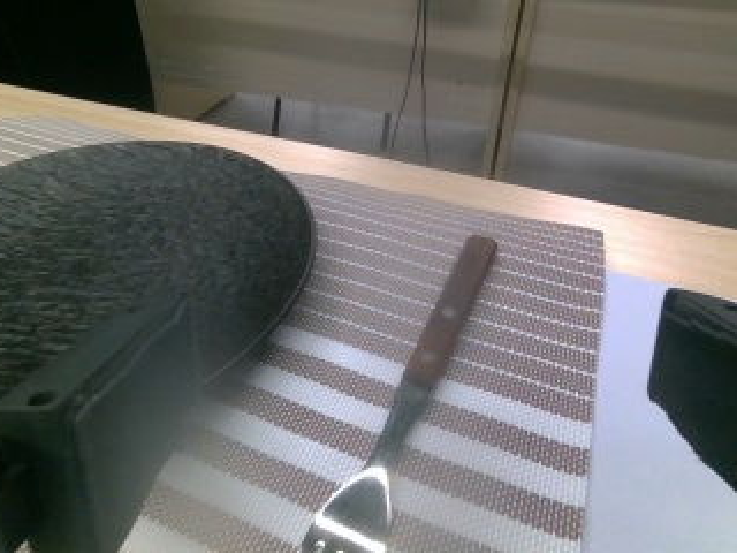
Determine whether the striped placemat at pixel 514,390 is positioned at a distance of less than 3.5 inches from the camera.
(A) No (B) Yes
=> (A) No
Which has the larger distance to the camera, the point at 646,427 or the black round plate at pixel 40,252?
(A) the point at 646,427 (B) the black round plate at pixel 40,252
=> (B) the black round plate at pixel 40,252
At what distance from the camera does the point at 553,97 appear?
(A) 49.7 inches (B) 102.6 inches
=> (A) 49.7 inches
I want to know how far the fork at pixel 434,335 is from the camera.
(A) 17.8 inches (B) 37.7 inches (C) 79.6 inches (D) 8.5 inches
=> (D) 8.5 inches
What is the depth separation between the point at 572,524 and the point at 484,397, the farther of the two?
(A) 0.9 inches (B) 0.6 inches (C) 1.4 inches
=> (C) 1.4 inches
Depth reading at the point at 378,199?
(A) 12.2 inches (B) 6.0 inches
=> (A) 12.2 inches
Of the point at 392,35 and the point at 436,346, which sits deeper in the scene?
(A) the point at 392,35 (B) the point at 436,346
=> (A) the point at 392,35
